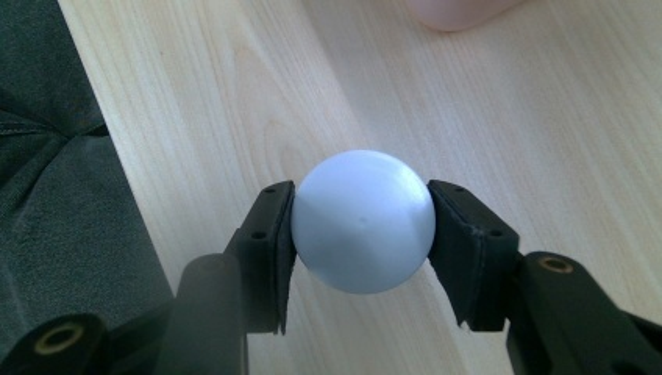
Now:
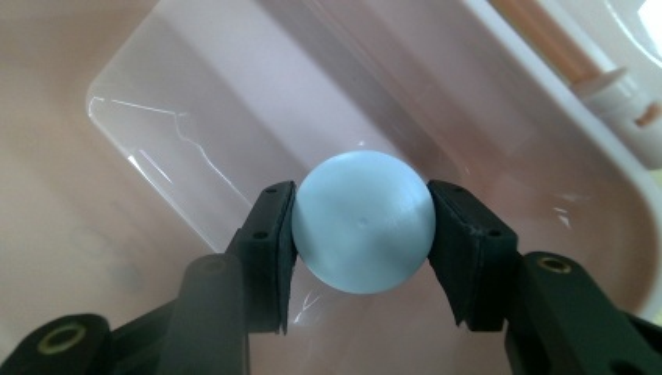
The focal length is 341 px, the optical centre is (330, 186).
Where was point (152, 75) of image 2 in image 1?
out of view
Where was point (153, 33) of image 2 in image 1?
out of view
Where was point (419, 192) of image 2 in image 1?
moved
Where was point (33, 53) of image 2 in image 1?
out of view
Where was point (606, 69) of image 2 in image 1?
out of view
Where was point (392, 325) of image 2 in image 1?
[570, 65]
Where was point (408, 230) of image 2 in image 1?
moved
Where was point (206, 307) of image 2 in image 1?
on the gripper
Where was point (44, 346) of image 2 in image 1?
on the gripper
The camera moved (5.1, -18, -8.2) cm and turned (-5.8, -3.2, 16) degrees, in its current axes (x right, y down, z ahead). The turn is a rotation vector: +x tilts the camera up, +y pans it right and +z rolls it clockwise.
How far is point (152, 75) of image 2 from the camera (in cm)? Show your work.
Same point in image 1: out of view, so can't triangulate
Estimated depth ~ 20.1 cm
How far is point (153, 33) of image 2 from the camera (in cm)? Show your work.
Same point in image 1: out of view, so can't triangulate
Estimated depth ~ 19.7 cm
